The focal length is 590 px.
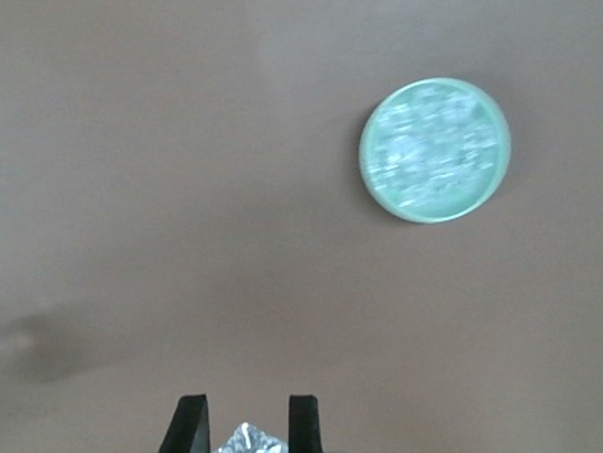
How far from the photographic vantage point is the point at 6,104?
60.4cm

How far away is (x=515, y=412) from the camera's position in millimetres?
665

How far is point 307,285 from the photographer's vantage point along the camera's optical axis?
0.638 metres

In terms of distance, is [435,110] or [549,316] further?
[549,316]

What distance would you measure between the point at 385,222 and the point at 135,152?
10.70 inches

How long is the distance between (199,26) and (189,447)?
520 mm

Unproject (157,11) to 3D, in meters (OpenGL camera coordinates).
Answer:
(-0.145, 0.216, -0.580)

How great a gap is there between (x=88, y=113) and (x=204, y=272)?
0.681 ft

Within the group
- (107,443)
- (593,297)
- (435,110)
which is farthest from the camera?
(107,443)

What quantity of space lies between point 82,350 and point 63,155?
0.725 ft

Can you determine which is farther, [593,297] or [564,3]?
[593,297]

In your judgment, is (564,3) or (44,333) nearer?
(564,3)

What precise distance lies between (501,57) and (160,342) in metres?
0.471

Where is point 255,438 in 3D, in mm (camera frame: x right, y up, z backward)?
(-13, -61, -170)

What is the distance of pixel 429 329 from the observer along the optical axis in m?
0.646

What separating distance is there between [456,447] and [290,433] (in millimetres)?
604

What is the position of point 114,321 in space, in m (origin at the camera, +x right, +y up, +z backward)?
(-0.210, -0.106, -0.654)

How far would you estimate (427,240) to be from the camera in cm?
62.4

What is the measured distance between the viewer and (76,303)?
0.651 metres

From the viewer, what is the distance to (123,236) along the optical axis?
63.2cm

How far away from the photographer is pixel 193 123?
1.981ft

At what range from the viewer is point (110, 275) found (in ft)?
2.108

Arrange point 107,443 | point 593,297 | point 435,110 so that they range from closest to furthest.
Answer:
point 435,110, point 593,297, point 107,443
